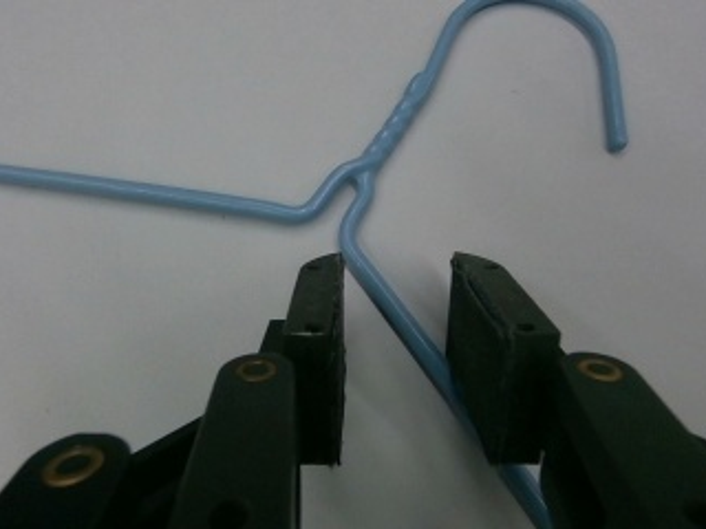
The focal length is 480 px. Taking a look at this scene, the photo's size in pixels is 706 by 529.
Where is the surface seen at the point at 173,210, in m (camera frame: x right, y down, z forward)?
(-0.046, -0.014, 0.122)

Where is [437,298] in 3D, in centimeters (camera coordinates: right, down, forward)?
(2.0, 0.8, 11.2)

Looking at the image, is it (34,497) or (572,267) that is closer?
(34,497)

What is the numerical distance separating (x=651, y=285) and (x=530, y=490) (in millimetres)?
56

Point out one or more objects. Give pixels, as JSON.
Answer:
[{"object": "hanger", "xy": [164, 197]}]

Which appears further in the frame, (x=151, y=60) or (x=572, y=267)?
(x=151, y=60)

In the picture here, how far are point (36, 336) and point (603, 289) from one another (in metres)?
0.13

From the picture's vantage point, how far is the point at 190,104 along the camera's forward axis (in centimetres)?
13.3

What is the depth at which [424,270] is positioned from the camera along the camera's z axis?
11.4cm

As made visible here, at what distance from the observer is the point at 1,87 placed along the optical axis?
0.14m

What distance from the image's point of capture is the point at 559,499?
0.07m

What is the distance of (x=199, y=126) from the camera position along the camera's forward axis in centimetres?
13.0

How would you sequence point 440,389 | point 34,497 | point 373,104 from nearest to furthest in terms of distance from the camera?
point 34,497
point 440,389
point 373,104

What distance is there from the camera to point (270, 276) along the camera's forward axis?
11.5 centimetres

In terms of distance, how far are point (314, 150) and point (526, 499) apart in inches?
3.71

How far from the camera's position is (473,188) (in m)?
0.12

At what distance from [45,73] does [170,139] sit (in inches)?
1.82

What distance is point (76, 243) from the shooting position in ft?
0.39
